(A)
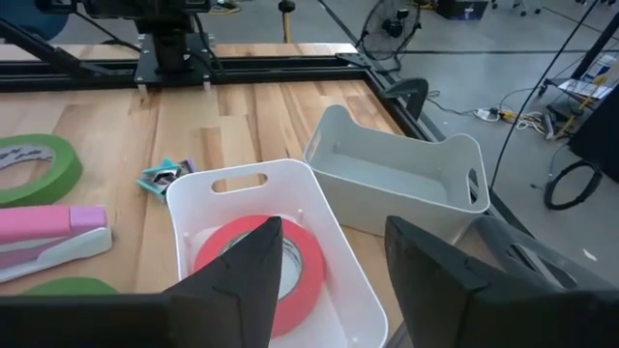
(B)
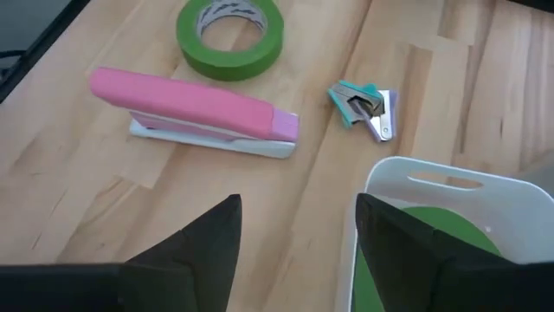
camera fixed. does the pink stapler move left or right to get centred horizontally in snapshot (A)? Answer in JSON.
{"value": "right"}
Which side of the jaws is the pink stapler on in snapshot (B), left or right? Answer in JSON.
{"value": "left"}
